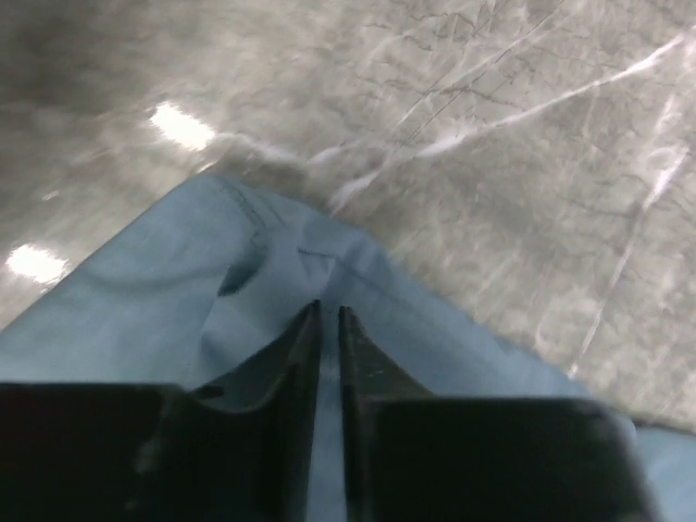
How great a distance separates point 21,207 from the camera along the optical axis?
0.452ft

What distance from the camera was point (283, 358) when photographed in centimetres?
10.2

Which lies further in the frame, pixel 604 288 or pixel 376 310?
pixel 604 288

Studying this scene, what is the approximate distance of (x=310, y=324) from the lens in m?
0.155

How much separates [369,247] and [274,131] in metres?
0.054

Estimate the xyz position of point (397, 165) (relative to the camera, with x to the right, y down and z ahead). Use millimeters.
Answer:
(19, -37, 162)

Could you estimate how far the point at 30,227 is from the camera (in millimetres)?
140

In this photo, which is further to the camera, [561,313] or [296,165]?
[561,313]

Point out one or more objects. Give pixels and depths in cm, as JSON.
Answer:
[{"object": "grey-blue t-shirt", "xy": [163, 294], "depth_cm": 14.8}]

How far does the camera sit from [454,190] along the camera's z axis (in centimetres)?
16.9

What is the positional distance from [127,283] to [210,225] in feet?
0.113

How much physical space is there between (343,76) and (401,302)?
3.44 inches

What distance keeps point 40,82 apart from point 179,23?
0.047 m

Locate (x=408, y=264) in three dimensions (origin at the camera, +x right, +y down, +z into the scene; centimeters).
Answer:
(2.5, 0.0, 17.2)

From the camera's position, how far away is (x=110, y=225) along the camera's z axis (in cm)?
14.5

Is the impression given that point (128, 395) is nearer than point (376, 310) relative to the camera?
Yes

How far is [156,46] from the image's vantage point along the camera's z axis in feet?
0.444

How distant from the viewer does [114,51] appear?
13.3cm
